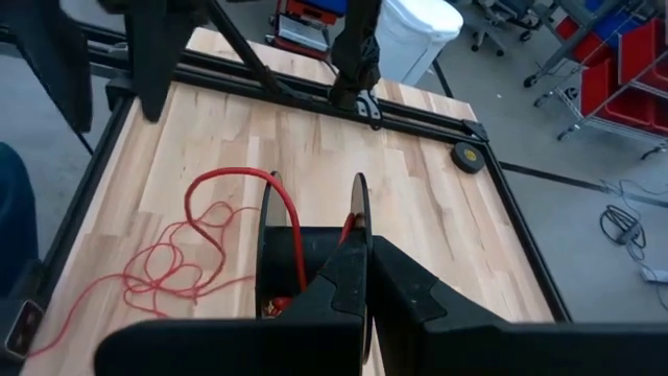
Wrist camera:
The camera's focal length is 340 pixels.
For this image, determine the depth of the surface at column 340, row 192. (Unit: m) approximately 0.574m
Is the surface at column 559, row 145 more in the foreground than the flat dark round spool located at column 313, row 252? no
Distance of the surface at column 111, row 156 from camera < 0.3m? no
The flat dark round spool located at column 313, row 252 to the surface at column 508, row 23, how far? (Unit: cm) approximately 442.6cm
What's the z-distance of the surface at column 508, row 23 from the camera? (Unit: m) approximately 3.655m
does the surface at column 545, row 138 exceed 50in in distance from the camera yes
